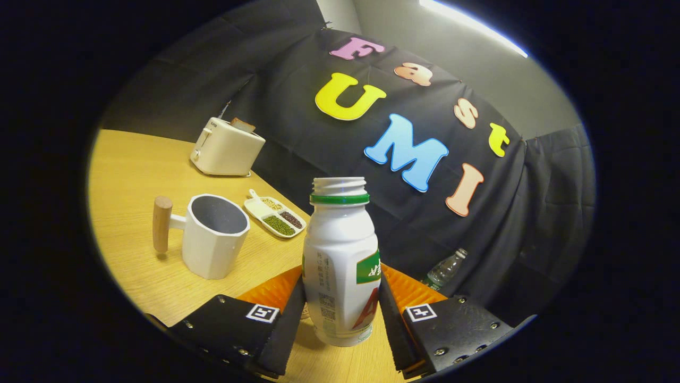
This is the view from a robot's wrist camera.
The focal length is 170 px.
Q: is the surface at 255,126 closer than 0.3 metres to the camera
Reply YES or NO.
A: NO.
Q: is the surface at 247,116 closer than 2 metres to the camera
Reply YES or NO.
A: YES.
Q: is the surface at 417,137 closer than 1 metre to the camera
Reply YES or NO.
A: YES.
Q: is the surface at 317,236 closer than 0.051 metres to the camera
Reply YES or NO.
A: NO.
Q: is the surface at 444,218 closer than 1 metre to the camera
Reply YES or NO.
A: YES.
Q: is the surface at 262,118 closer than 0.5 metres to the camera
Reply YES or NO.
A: NO.
